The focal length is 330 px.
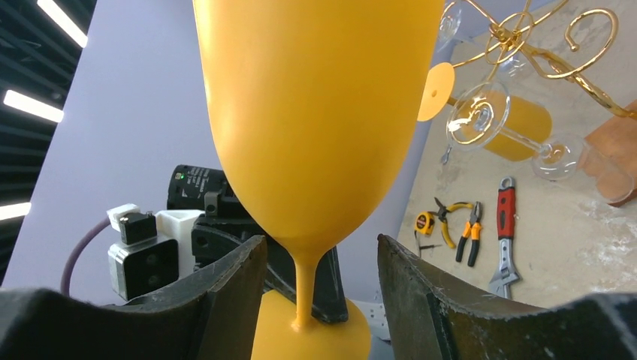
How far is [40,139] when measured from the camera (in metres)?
2.743

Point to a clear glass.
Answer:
(487, 112)

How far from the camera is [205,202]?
238mm

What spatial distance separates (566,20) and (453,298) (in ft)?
2.725

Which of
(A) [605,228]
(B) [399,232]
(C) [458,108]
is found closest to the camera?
(C) [458,108]

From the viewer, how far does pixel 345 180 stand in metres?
0.109

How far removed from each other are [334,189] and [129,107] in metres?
0.827

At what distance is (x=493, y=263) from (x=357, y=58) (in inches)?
27.01

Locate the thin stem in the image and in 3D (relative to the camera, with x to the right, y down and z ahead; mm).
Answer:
[304,288], at (-10, 50, 158)

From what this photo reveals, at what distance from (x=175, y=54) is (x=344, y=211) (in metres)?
0.833

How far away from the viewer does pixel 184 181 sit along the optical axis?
0.301m

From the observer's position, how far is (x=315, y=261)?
0.482 feet

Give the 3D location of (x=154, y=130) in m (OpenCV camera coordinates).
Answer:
(-0.413, -0.130, 0.787)

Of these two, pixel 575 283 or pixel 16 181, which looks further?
pixel 16 181

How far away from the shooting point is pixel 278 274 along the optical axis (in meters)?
0.202

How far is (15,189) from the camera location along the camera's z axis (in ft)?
8.755

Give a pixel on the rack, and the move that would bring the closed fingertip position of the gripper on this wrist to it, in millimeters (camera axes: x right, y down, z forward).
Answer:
[583, 82], offset (319, -151, 247)

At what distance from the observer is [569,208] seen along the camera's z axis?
550mm

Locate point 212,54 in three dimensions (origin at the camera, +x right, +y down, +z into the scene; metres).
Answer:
(-0.035, -0.041, 0.101)

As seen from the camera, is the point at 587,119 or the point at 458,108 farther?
the point at 587,119
